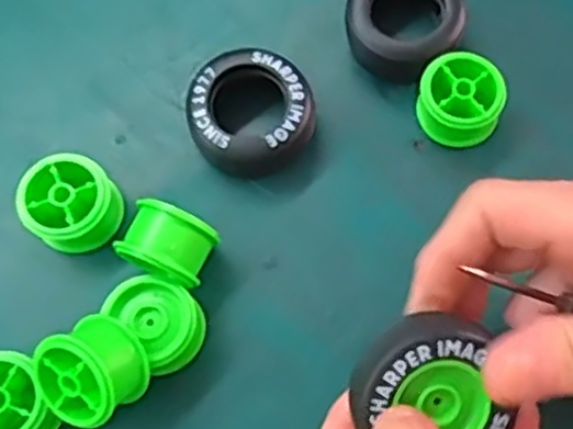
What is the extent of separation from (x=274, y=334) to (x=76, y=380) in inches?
2.91

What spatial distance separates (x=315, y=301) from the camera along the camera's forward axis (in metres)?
0.31

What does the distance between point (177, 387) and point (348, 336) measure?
0.07 m

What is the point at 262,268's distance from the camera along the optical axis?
0.32 m

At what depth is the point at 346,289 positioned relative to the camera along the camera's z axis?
1.019 feet

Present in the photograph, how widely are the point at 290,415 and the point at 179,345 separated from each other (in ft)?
0.16

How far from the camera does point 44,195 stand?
307mm

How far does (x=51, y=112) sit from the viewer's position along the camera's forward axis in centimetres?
34.1

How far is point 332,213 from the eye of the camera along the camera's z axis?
0.32 m

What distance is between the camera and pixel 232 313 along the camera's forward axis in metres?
0.31

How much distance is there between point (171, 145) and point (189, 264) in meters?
0.07

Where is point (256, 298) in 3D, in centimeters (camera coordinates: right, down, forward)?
(-1.1, 3.3, 31.1)

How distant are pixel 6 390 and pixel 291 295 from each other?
0.11 m

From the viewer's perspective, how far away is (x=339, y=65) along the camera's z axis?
13.28 inches

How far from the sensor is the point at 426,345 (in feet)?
0.73

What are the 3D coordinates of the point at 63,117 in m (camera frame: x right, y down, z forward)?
(-0.091, -0.040, 0.341)

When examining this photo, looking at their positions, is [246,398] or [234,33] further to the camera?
[234,33]

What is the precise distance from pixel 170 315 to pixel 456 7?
0.562 feet

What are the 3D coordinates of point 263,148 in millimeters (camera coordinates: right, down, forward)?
(-8, -26, 309)
